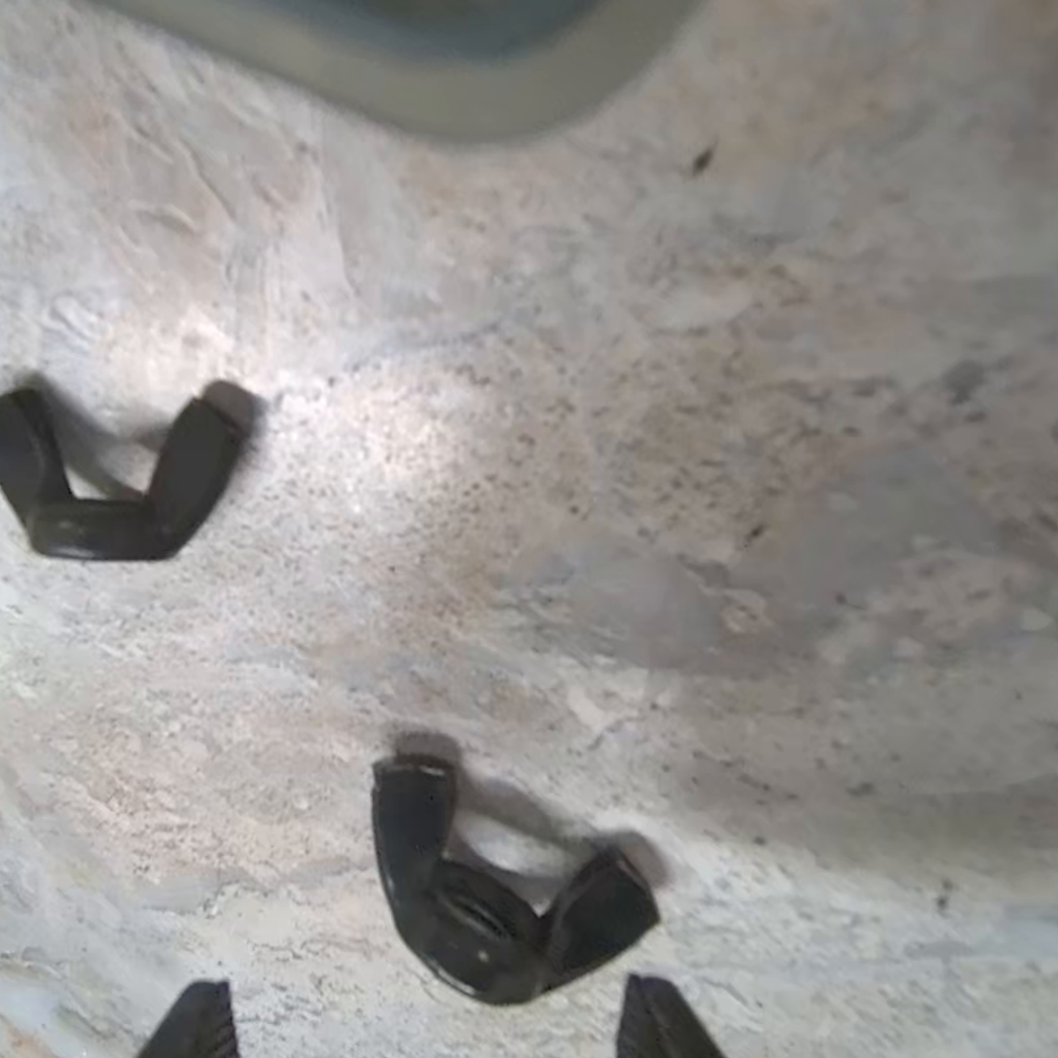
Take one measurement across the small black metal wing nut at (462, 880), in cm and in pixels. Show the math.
Physical span ~ 3.6 cm
Edge pixels: (374, 835), (612, 958)
Apparent span = sqrt((612 - 374)**2 + (958 - 835)**2) = 268 px
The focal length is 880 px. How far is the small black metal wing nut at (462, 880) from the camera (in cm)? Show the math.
Depth = focal length * physical span / apparent span = 880 * 3.6 / 268 = 11.8 cm
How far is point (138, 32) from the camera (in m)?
0.092
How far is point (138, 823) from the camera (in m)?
0.149
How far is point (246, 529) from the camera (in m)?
0.116
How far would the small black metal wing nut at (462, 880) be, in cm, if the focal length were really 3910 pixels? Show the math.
Depth = focal length * physical span / apparent span = 3910 * 3.6 / 268 = 52.5 cm
